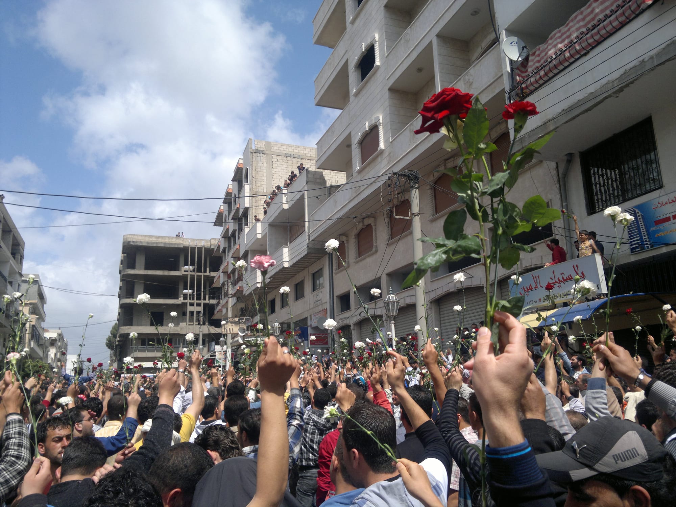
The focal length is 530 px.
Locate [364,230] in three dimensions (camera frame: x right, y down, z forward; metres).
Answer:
(1.15, -0.98, 22.64)

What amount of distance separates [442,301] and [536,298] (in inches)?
221

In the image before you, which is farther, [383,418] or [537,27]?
[537,27]

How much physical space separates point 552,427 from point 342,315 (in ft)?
69.3

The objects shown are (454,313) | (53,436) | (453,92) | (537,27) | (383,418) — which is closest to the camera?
(453,92)

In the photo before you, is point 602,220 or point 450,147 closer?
point 450,147

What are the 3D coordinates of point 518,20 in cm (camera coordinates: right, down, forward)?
(443, -571, 1289)

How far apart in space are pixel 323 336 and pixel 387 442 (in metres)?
21.6

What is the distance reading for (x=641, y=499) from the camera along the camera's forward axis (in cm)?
174

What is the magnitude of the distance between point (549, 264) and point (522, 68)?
4742 mm

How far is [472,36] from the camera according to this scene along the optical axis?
1697 centimetres

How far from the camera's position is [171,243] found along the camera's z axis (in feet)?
181

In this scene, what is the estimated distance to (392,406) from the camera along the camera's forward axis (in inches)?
222

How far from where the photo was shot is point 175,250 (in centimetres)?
5616

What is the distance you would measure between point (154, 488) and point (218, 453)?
0.99 metres

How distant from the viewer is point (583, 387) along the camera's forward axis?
5.89 meters

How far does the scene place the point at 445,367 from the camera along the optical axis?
20.9 ft

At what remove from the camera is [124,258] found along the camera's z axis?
181ft

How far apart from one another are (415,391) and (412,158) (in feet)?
44.2

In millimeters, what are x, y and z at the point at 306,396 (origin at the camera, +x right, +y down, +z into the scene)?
(-397, 1813, 6691)

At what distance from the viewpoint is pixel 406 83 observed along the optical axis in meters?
19.4

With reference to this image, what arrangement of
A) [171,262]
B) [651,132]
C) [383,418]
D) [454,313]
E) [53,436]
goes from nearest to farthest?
[383,418] → [53,436] → [651,132] → [454,313] → [171,262]

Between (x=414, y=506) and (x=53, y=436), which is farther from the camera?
(x=53, y=436)
